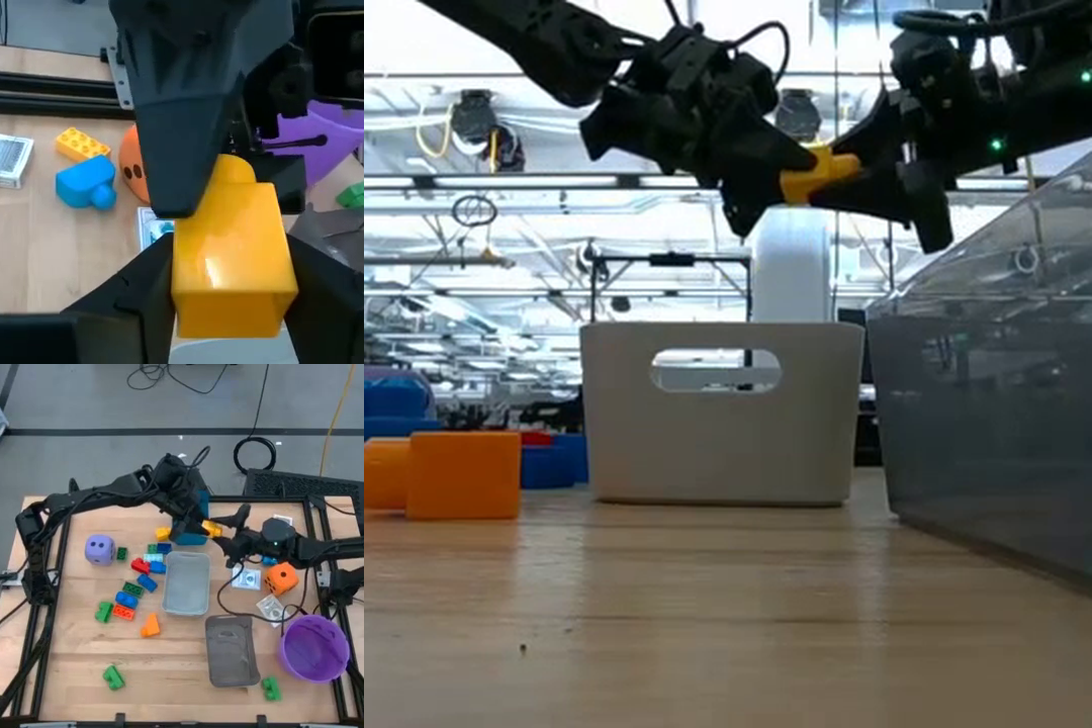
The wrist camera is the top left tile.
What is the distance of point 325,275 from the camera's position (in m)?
0.071

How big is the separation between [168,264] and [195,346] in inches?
7.74

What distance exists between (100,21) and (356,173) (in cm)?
255.8

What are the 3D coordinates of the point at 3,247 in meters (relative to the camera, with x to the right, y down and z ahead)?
(-0.174, 0.064, 0.322)

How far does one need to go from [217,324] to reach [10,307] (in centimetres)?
26.4

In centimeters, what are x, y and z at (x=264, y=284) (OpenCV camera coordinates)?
(2.1, 2.6, 8.1)

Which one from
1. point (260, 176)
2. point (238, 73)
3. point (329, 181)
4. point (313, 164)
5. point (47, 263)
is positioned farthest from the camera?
point (329, 181)

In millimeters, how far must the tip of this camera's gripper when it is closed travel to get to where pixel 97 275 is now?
250

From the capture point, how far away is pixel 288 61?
142mm

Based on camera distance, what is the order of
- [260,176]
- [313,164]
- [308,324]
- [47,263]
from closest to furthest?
[308,324] < [260,176] < [47,263] < [313,164]

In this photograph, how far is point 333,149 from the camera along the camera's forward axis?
1.381 ft

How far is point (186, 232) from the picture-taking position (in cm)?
9.1

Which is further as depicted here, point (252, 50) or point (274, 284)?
point (252, 50)

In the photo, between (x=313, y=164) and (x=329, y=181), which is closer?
(x=313, y=164)

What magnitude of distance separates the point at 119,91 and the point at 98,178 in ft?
0.632

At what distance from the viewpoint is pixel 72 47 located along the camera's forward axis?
7.293 ft

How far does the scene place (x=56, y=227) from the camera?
35.1 cm

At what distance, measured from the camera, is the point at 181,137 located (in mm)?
91

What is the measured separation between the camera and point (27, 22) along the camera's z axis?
7.508ft

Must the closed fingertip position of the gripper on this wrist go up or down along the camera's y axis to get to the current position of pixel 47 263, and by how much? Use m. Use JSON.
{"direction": "down", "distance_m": 0.060}

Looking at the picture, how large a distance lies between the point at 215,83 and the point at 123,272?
5.7 cm

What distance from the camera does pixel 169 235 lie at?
10.3cm

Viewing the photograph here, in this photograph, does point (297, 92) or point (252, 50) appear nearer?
point (252, 50)

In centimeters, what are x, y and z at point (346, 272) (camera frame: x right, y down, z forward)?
(3.7, 2.0, 7.2)

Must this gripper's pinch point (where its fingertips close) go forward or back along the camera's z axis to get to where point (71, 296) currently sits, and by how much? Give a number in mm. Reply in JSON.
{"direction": "forward", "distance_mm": 199}

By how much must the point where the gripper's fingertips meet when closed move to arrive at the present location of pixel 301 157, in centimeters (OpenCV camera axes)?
(4.5, -3.2, 5.0)
